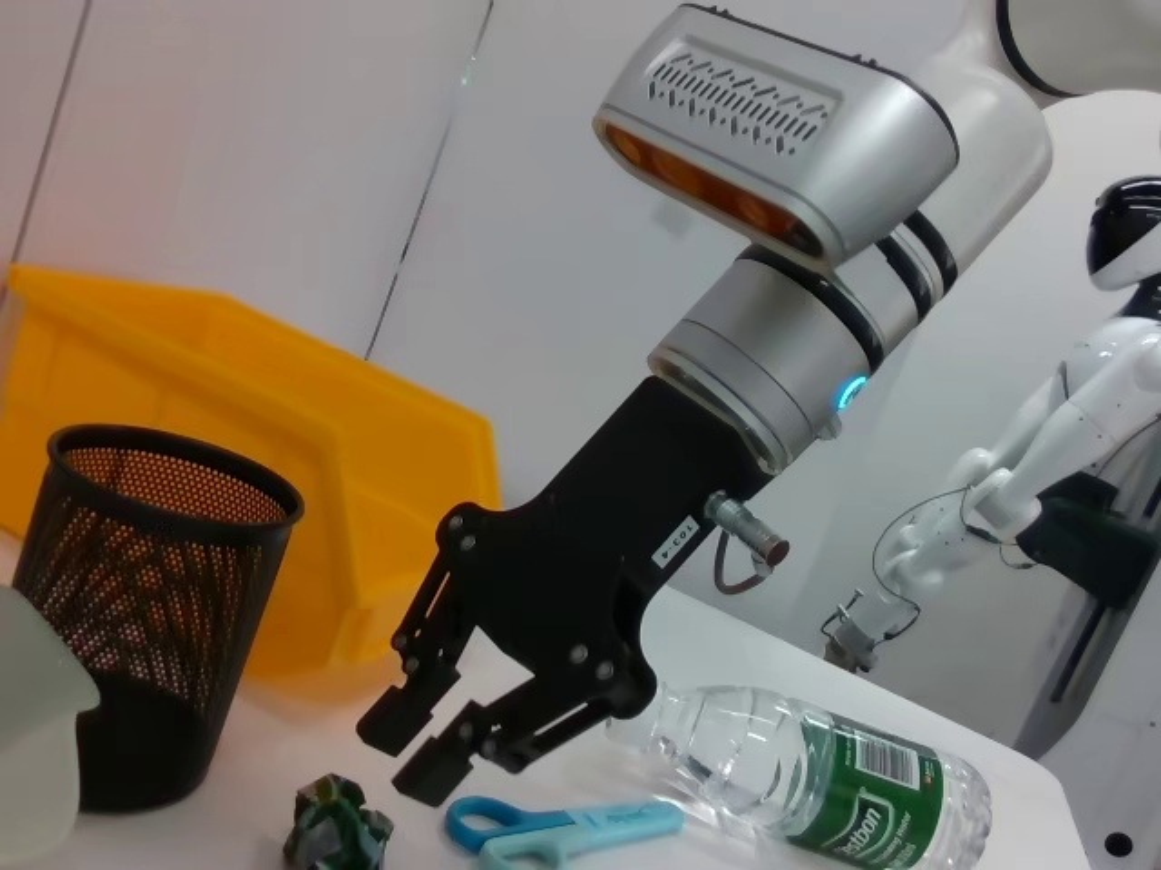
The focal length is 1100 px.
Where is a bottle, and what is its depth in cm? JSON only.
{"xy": [860, 796], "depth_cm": 48.8}
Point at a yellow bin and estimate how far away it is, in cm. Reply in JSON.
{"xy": [381, 454], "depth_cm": 57.0}
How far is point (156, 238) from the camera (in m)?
0.620
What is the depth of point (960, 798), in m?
0.499
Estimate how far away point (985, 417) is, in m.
2.360
